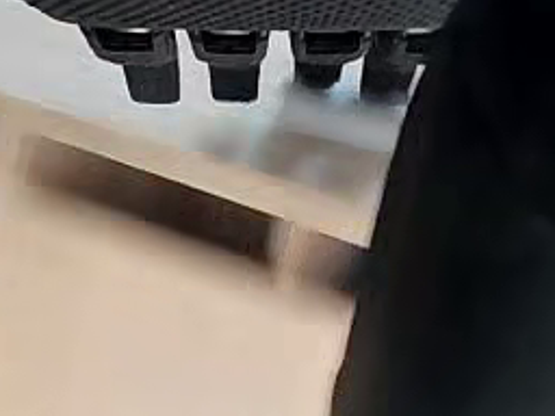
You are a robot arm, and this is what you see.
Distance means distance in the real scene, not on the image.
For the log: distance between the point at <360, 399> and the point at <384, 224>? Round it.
In the real scene, the point at <360, 399> and the point at <384, 224> are separated by 2 centimetres, point to point.

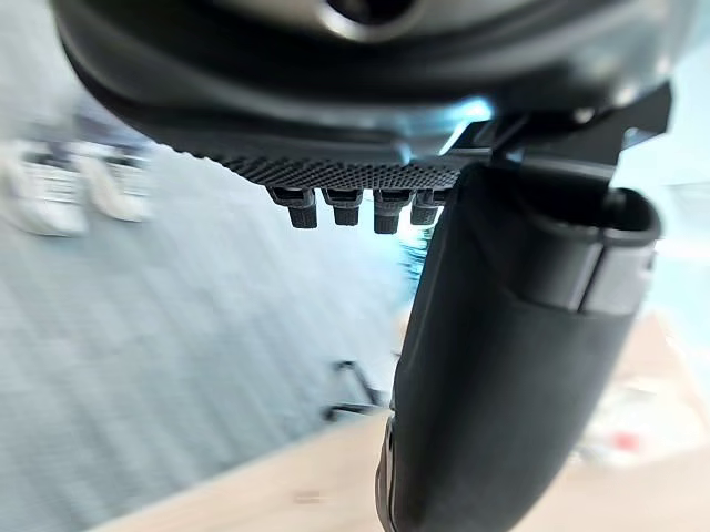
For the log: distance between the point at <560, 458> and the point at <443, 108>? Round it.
In the real scene, the point at <560, 458> and the point at <443, 108> are separated by 6 centimetres, point to point.

